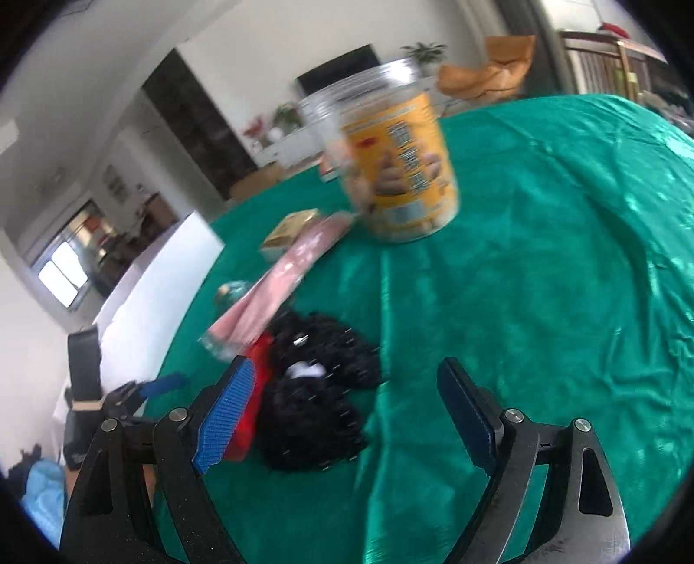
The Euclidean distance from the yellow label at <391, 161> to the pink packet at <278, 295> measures 160 mm.
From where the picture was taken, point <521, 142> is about 293 mm away.
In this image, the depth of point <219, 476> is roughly 177 mm.
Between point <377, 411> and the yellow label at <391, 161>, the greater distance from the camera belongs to the yellow label at <391, 161>.
